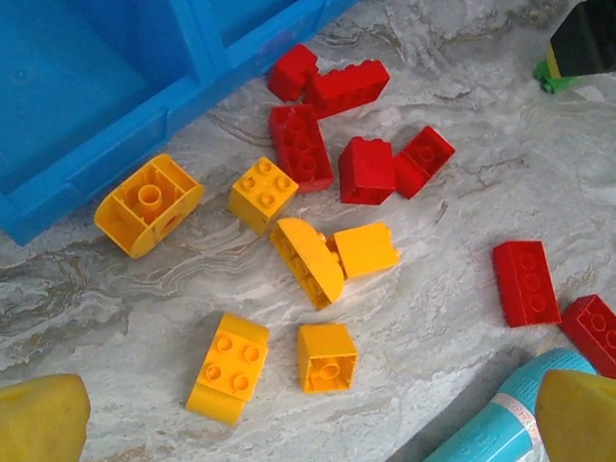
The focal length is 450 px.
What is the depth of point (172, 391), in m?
0.274
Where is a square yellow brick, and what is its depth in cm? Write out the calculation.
Location: (260, 194)
Edges: (241, 178), (279, 210)
Span in pixels = √((279 − 241)² + (210 − 178)²) = 50 px
Actual span ≈ 3.2 cm
Distance from the camera = focal length × actual span ÷ span in pixels = 450 × 3.2 ÷ 50 = 28.8 cm
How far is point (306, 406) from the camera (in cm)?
29.0
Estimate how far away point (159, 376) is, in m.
0.275
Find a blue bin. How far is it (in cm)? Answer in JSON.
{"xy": [74, 59], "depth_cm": 32.7}
